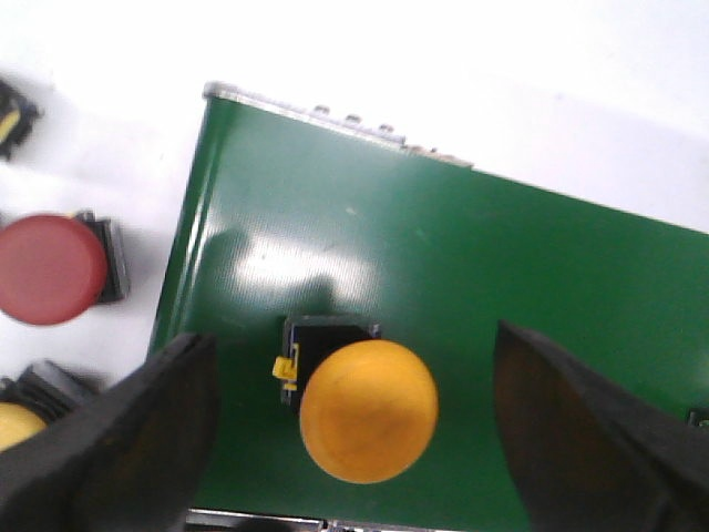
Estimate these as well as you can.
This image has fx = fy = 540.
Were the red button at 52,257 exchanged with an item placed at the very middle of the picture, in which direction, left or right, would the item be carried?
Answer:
left
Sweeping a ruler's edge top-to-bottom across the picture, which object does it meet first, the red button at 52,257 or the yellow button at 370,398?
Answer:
the red button
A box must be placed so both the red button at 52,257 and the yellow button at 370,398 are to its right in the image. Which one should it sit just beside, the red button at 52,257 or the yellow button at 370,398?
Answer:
the red button
